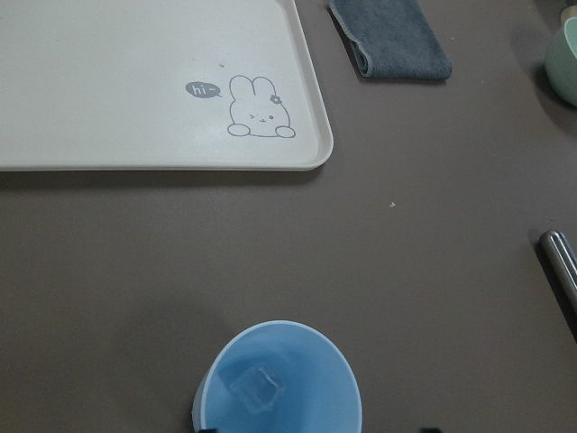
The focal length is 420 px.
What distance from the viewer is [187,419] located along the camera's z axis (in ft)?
0.802

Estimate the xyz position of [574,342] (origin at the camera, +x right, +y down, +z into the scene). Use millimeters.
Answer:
(264, 114, 386)

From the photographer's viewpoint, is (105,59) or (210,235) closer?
(210,235)

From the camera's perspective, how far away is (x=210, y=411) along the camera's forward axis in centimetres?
24.1

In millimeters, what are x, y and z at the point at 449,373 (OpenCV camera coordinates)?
(124, 119, 323)

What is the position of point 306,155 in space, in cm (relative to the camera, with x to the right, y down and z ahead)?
(1.5, -5.4, 35.5)

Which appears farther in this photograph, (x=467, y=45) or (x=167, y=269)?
(x=467, y=45)

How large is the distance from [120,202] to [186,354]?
0.360ft

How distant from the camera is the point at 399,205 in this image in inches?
14.73

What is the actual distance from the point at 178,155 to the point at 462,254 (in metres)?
0.261

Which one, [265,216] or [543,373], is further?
[543,373]

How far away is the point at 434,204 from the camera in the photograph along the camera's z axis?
390 mm

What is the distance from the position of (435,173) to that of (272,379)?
0.849ft

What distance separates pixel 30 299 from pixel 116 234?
0.060 meters

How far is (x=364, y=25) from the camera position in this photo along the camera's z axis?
0.445m

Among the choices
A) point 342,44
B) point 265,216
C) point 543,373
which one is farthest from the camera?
point 342,44

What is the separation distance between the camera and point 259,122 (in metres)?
0.350

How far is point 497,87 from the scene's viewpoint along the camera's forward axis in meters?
0.510

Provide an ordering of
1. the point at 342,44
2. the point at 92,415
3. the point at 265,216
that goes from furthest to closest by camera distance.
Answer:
1. the point at 342,44
2. the point at 265,216
3. the point at 92,415

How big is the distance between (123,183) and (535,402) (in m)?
0.365

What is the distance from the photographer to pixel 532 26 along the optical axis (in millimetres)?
612

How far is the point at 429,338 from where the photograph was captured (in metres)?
0.329

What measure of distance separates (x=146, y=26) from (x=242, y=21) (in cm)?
9.1
